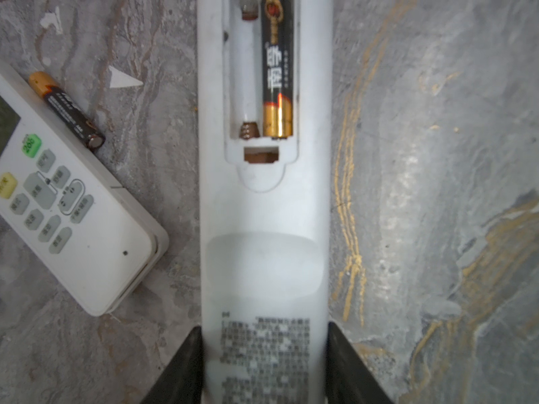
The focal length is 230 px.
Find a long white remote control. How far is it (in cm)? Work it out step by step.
Pixel: (263, 216)
Endpoints: (199, 202), (329, 202)
Apparent size = 329 − 199 = 130 px
Physical size ≈ 4.5 cm
Distance from the camera = focal length × physical size ÷ apparent size = 230 × 4.5 ÷ 130 = 8.0 cm
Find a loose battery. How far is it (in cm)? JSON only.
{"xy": [66, 110], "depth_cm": 11.2}
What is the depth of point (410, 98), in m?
0.094
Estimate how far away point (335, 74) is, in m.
0.098
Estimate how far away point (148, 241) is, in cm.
10.4
